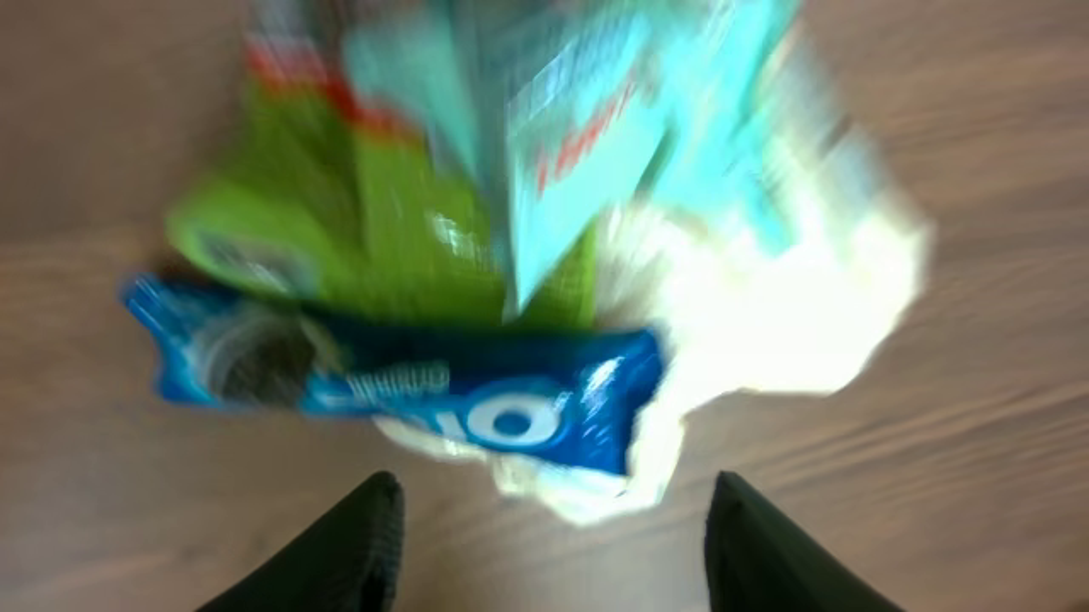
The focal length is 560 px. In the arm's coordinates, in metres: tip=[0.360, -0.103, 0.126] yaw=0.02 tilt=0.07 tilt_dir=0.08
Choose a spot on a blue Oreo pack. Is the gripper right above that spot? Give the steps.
Blue Oreo pack: at (538, 396)
Going straight down, the gripper lands at: (525, 290)
Error right in the image ≈ 0.003 m
Error up in the image ≈ -0.026 m
Image right, in the arm's axes = (cos(yaw), sin(yaw)) = (cos(0.02), sin(0.02)) = (1.000, 0.020)
Image up, in the arm's axes = (-sin(yaw), cos(yaw)) = (-0.020, 1.000)
Move = error right * image right + error up * image up = 0.003 * (1.000, 0.020) + (-0.026) * (-0.020, 1.000) = (0.004, -0.026) m
New position = tip + move = (0.360, -0.103) + (0.004, -0.026) = (0.364, -0.129) m
Length of the move = sqrt(0.004^2 + (-0.026)^2) = 0.026 m
Lined up (within 0.02 m)? 0.026 >= 0.02, so no
